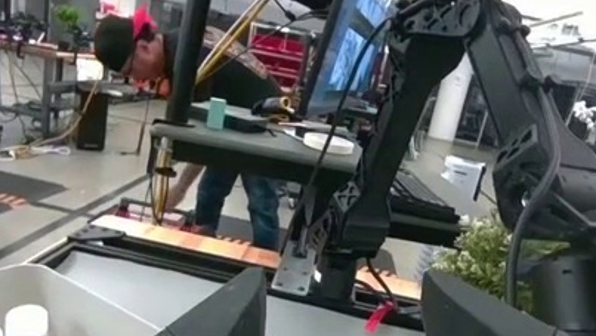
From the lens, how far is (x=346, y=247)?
618 millimetres

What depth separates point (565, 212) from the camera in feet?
0.978

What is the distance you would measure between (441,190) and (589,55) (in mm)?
3775

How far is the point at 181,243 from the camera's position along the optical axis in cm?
74.2

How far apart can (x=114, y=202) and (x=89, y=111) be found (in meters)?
1.312

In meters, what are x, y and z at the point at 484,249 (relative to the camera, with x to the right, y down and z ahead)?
(0.185, 0.081, 0.468)

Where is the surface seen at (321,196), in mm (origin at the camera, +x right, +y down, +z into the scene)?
(43, 52, 871)

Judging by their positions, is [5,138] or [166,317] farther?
[5,138]

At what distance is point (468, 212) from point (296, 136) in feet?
1.350

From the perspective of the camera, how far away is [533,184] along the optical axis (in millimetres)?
323

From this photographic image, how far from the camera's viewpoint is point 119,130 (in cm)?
465.5

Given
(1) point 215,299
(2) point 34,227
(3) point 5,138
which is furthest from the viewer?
(3) point 5,138

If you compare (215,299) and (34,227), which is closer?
(215,299)

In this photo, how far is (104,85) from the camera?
3974 millimetres

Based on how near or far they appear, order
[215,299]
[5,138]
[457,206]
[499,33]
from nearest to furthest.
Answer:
[215,299], [499,33], [457,206], [5,138]

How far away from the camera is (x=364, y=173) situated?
0.584 m

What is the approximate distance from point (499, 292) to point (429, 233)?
0.500 meters

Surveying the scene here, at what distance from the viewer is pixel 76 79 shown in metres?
3.971

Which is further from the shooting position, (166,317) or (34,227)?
(34,227)

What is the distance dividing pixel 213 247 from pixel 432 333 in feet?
2.239

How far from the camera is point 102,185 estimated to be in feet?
10.407

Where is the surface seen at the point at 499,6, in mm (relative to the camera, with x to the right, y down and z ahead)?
(172, -137, 417)

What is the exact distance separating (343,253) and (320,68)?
0.356 meters
